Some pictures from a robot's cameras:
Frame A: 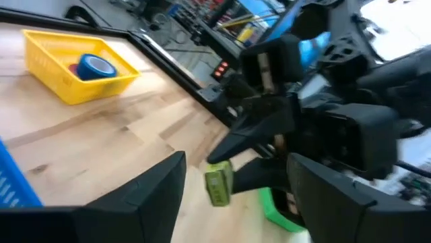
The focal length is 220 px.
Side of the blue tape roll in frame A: left.
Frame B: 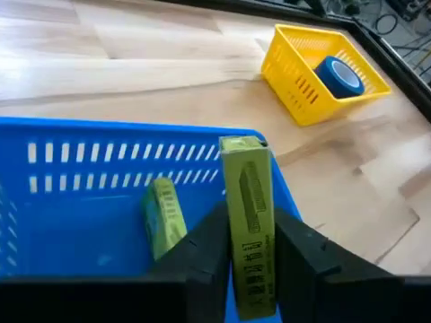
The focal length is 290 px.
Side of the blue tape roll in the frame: right.
